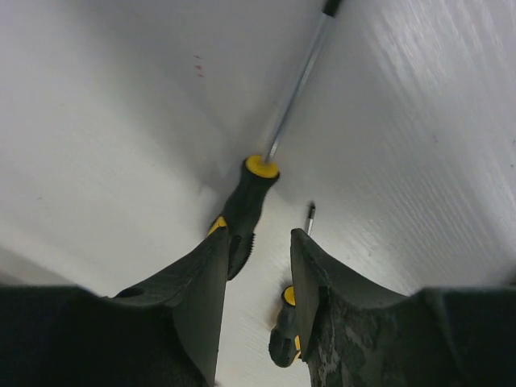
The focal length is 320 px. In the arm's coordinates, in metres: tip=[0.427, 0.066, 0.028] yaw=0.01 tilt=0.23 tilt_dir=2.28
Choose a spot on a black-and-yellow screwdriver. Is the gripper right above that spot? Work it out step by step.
Black-and-yellow screwdriver: at (240, 214)
Going straight down, the gripper lands at: (262, 222)
Offset right in the image: about -0.010 m
Offset up in the image: about 0.008 m
Image right, in the arm's axes = (cos(yaw), sin(yaw)) = (cos(0.01), sin(0.01)) = (1.000, 0.010)
Image up, in the arm's axes = (-sin(yaw), cos(yaw)) = (-0.010, 1.000)
Move = offset right * image right + offset up * image up = -0.010 * (1.000, 0.010) + 0.008 * (-0.010, 1.000) = (-0.010, 0.008) m
Goal = tip + move = (0.427, 0.066) + (-0.010, 0.008) = (0.417, 0.074) m
Length of the move = sqrt((-0.010)^2 + 0.008^2) = 0.013 m
Lined up (within 0.02 m)? 0.013 < 0.02, so yes
